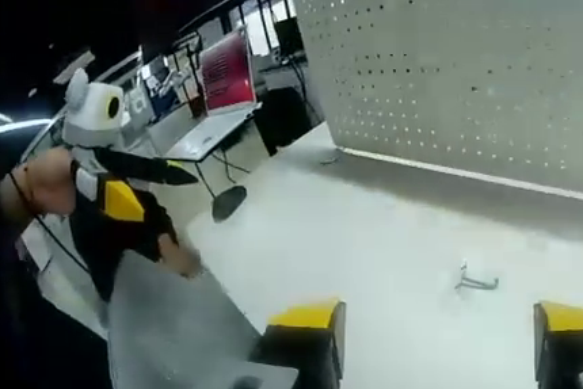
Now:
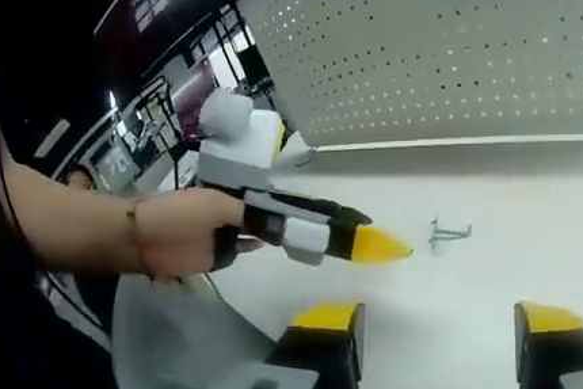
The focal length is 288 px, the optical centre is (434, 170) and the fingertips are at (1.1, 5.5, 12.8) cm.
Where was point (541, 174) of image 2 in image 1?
[566, 231]
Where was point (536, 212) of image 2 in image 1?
[559, 274]
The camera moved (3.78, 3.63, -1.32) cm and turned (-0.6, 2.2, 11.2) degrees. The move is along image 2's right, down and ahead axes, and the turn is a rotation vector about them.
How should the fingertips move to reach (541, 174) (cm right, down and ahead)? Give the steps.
Match in image 1: (566, 231)
Lens distortion: too large to triangulate
Depth by eye ≈ 35.3 cm
Right of the camera ≈ 13.8 cm
Down from the camera ≈ 0.5 cm
From the fingertips = (right, down, depth) − fingertips = (13.8, 0.5, 35.3) − (1.1, 5.5, 12.8) = (12.7, -5.0, 22.5) cm
Between the fingers? no
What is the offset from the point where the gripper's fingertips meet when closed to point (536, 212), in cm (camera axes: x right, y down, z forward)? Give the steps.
Match in image 1: (559, 274)
Lens distortion: too large to triangulate
Depth by eye ≈ 30.8 cm
Right of the camera ≈ 11.5 cm
Down from the camera ≈ 4.7 cm
From the fingertips = (right, down, depth) − fingertips = (11.5, 4.7, 30.8) − (1.1, 5.5, 12.8) = (10.4, -0.8, 18.0) cm
Between the fingers? no
